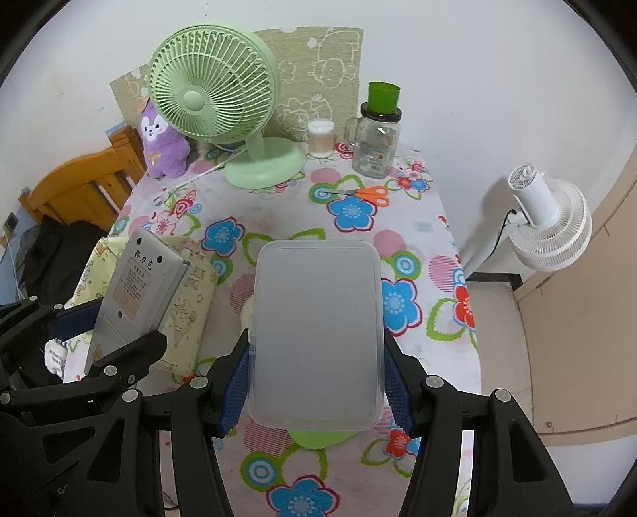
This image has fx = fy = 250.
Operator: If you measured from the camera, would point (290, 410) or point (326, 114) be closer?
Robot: point (290, 410)
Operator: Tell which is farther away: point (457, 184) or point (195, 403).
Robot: point (457, 184)
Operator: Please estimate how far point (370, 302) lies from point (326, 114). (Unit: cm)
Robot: roughly 52 cm
